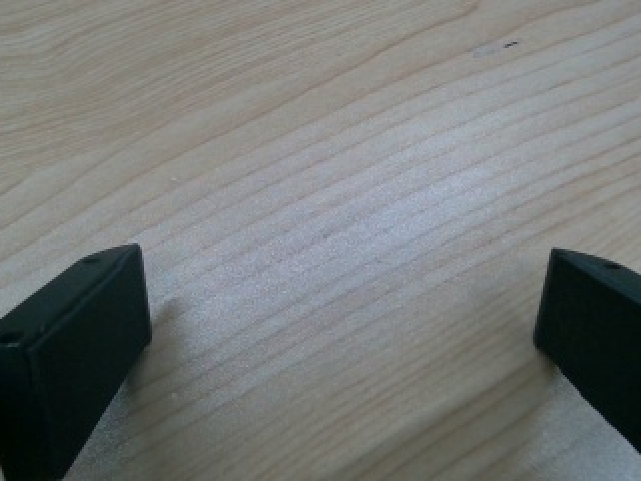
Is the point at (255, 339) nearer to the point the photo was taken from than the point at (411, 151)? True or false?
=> true
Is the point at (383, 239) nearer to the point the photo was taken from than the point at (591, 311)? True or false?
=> false
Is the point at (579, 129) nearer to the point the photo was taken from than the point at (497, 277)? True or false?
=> false
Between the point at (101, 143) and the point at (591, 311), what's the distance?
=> Roughly 0.127 meters.
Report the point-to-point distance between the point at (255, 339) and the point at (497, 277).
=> It comes to 0.062 meters.
